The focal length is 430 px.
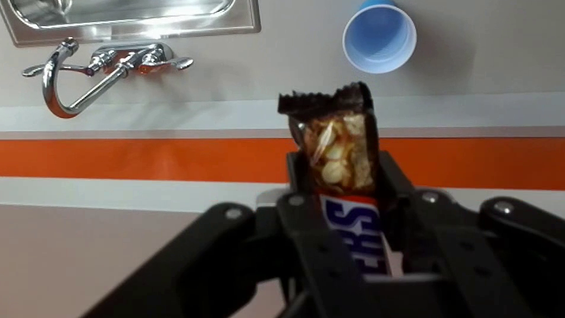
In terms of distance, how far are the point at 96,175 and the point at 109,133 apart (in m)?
0.093

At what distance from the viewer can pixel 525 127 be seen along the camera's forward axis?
0.633m

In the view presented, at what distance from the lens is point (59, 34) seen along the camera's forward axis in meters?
0.758

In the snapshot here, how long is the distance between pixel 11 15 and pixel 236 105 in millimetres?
439

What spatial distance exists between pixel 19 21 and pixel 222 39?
38.0cm

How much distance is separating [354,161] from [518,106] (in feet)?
2.033

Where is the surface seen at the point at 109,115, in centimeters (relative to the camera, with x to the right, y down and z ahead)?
(-32.2, -8.0, 78.6)

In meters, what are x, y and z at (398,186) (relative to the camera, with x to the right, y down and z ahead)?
(0.036, 0.008, 0.140)

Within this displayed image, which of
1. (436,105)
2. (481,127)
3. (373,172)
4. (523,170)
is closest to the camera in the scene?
(373,172)

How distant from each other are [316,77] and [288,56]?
0.059 metres

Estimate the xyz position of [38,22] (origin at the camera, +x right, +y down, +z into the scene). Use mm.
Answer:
(-447, -249, 762)

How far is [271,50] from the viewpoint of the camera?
71.5 centimetres

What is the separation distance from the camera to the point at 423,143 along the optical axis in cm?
65.2

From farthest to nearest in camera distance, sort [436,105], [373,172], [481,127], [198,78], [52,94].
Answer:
[198,78]
[436,105]
[481,127]
[52,94]
[373,172]

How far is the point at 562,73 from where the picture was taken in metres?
0.664

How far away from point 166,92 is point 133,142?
0.117m

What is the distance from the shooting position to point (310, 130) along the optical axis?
0.156 m

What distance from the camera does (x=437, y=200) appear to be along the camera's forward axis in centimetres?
12.9

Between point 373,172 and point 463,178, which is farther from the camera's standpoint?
point 463,178

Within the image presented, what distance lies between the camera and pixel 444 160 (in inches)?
24.47

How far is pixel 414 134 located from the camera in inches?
26.24

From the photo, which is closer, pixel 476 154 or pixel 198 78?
pixel 476 154

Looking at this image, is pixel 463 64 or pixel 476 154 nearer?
pixel 476 154
